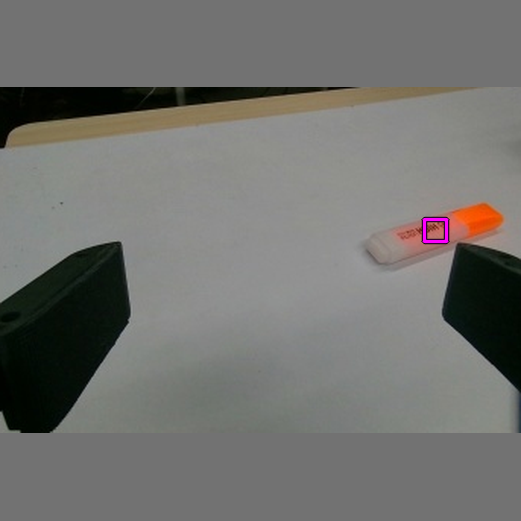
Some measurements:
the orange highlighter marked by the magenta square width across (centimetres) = 2
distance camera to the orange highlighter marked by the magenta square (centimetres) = 25
